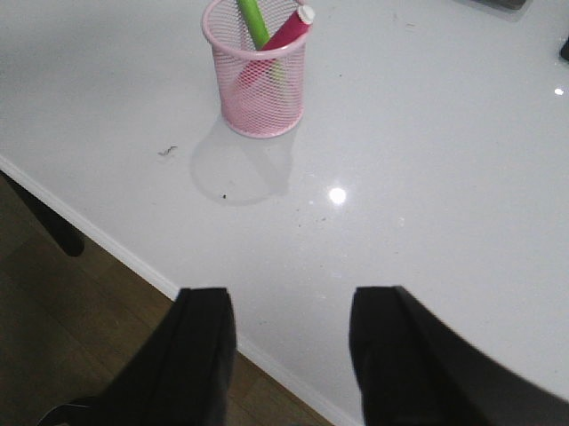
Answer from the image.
- the surface at (318,249) depth estimate: 0.353 m
- the surface at (342,48) range from camera: 0.482 m
- z offset the surface at (64,313) from the surface at (221,305): 0.997 m
- the surface at (253,354) depth estimate: 0.310 m
- the surface at (449,295) distance from the surface at (401,261): 0.042 m
- spatial distance the surface at (64,313) to the surface at (318,249): 0.967 m
